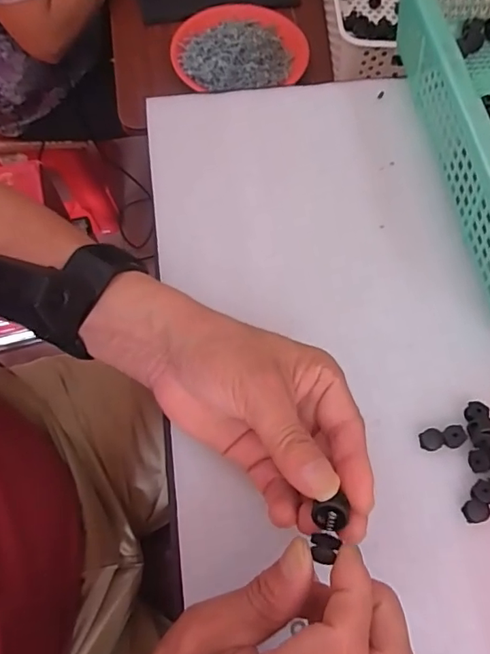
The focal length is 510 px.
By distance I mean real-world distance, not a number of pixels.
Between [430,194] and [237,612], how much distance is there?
0.319 meters

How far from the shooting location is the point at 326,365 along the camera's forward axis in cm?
27.0

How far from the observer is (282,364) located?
264 millimetres

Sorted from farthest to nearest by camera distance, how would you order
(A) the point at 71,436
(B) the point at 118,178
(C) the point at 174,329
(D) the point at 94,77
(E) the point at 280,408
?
(B) the point at 118,178
(D) the point at 94,77
(A) the point at 71,436
(C) the point at 174,329
(E) the point at 280,408

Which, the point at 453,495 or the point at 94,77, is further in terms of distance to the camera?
the point at 94,77

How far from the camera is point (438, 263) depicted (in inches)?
14.40

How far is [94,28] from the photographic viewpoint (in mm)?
889

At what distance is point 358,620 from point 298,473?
6.4 cm

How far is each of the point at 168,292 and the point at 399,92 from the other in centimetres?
28.8

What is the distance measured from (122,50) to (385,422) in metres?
0.769

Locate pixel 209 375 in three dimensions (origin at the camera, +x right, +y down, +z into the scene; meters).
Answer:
(-0.017, 0.025, 0.255)

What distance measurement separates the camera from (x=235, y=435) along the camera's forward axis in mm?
284

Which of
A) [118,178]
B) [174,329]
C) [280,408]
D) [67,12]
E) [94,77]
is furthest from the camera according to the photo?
[118,178]

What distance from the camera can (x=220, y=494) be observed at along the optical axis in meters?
0.309

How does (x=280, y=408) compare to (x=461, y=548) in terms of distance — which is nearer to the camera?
(x=280, y=408)

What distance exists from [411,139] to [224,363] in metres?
0.273

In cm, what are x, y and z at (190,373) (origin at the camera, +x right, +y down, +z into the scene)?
(-2.8, 2.4, 26.4)

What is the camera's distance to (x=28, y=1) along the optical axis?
73.7cm

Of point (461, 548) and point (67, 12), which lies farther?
point (67, 12)

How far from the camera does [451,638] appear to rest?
0.269 meters

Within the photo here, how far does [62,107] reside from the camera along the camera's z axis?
3.227 ft

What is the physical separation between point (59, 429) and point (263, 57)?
590 millimetres

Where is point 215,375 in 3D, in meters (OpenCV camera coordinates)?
(-0.015, 0.024, 0.254)
